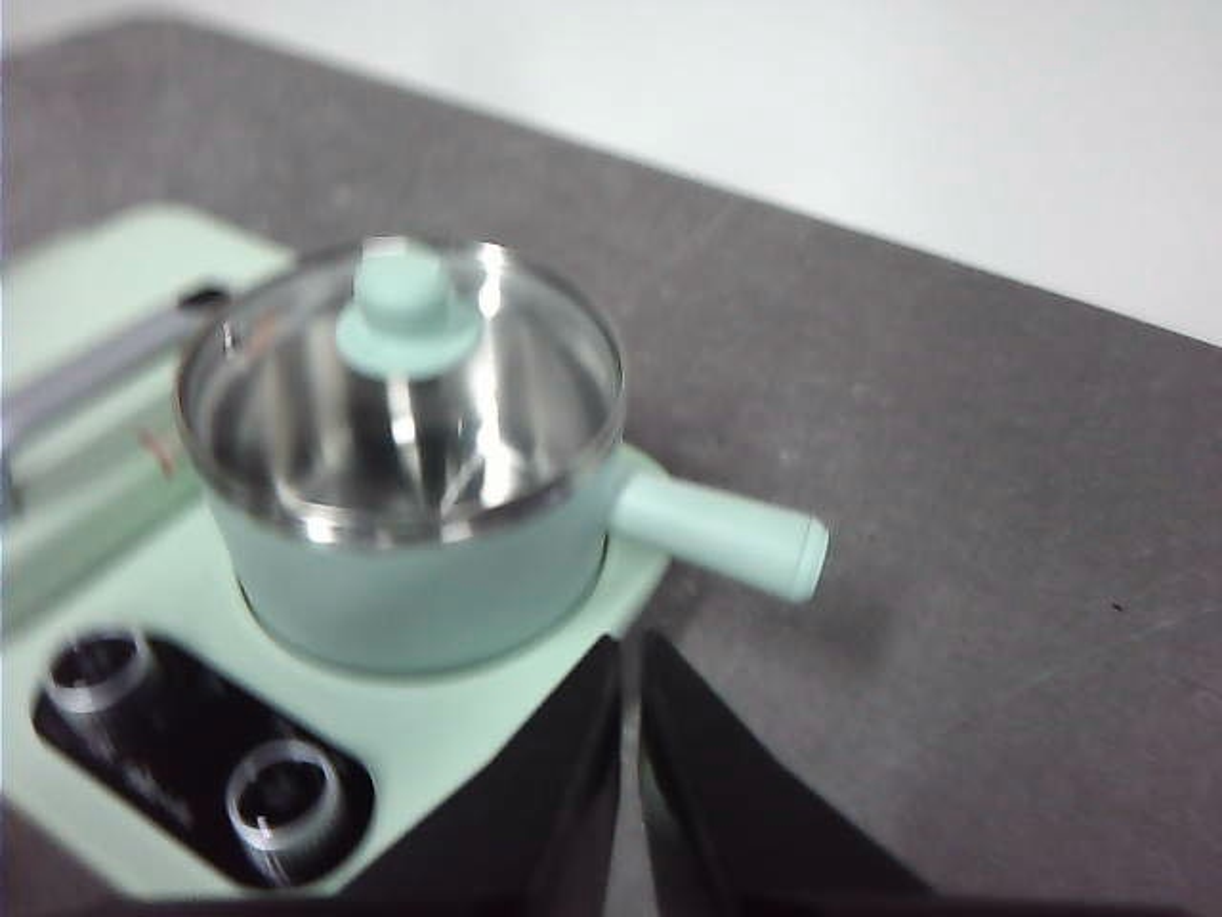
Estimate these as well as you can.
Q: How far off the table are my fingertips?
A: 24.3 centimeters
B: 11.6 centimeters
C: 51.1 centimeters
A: A
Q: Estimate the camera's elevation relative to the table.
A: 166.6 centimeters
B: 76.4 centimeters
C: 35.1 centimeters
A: C
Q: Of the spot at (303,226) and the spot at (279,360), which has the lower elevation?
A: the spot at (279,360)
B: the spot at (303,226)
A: B
